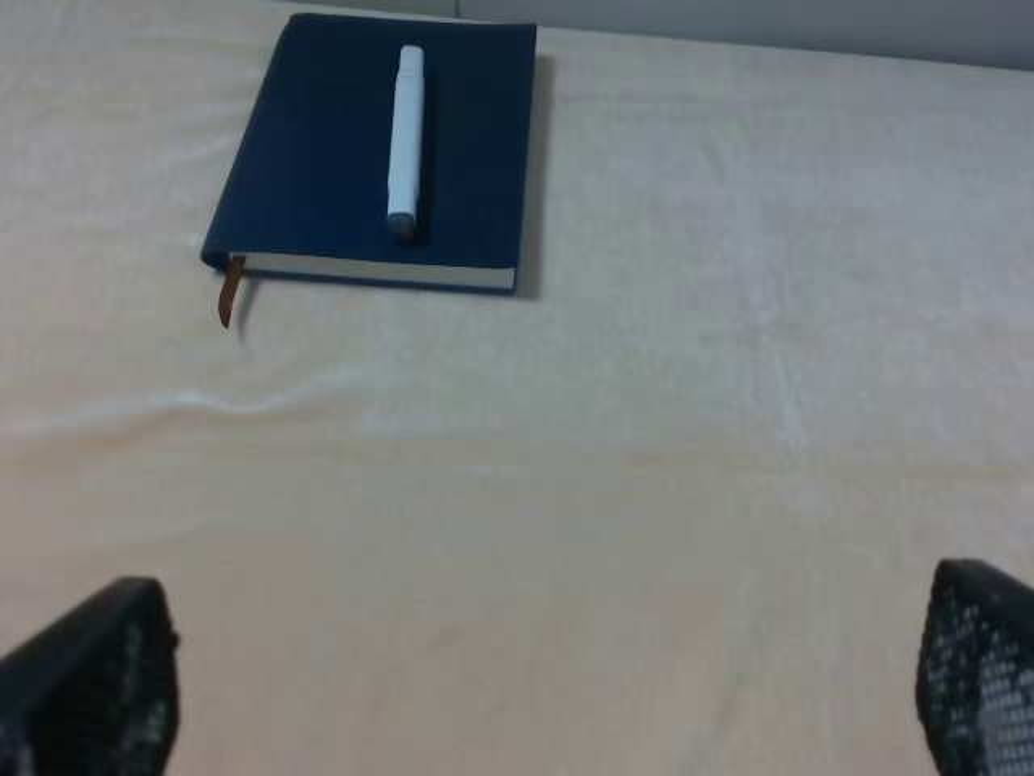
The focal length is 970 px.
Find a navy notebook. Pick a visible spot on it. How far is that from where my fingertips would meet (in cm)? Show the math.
Where the fingertips would meet: at (551, 643), depth ≈ 12.0 cm
Navy notebook: at (302, 206), depth ≈ 50.2 cm
Forward = object depth - fingertip depth = 50.2 - 12.0 = 38.2 cm
Right of the fingertips ≈ -11.3 cm
Down from the fingertips ≈ -12.7 cm
Total distance = √(forward² + right² + down²) = √(38.2² + (-11.3)² + (-12.7)²) = 41.8 cm
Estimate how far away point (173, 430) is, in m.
0.436
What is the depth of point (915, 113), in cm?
60.4
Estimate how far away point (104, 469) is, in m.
0.423
